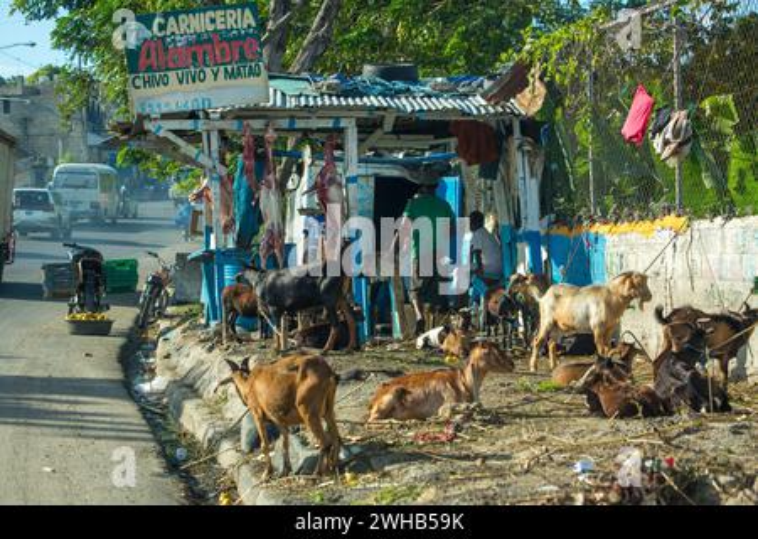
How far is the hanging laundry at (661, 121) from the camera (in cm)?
1353.1
